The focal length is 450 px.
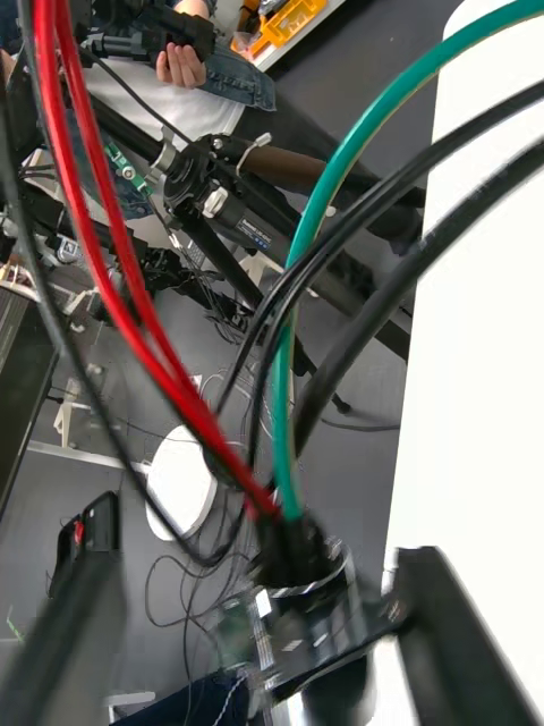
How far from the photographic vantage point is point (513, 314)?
500mm

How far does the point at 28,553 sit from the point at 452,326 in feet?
12.958

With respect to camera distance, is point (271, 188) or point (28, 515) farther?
point (28, 515)

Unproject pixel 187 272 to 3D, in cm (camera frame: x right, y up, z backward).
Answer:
(-12.9, 14.2, -71.4)

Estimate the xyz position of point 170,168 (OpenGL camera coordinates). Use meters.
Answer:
(-0.155, 0.306, -0.702)

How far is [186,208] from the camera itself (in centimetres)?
71.9

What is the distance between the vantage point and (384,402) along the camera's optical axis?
5.433 ft

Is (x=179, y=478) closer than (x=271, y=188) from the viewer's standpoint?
No

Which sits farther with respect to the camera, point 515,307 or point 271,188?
point 271,188

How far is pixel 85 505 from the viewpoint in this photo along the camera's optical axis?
3.098 meters

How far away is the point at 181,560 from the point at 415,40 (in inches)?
102.01

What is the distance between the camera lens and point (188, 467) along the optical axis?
2310mm

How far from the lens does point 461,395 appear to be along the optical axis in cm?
51.6

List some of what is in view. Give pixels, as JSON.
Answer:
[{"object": "round metal socket", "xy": [297, 558]}]

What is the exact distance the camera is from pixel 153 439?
8.677ft

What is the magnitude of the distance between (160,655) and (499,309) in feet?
7.164

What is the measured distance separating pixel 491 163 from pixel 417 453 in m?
0.396

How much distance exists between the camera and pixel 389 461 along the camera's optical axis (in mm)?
1555
